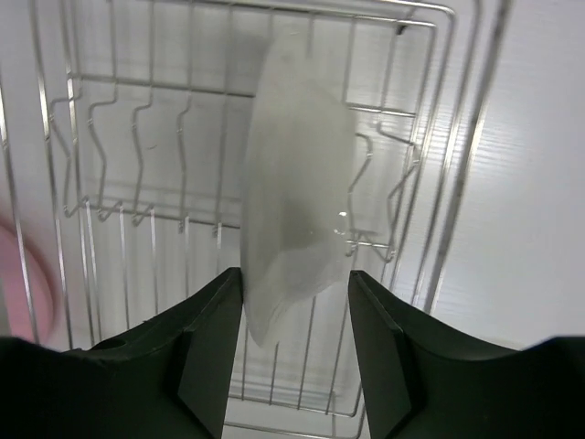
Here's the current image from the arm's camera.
Q1. If the camera swivels sideways, in which direction, left or right, is the matte pink plate at x=11, y=273 lost before it is ever centred?
A1. right

Q2. If you covered the right half of this photo with your hand, would most of the dish rack at x=147, y=81 still be visible?
A2. yes

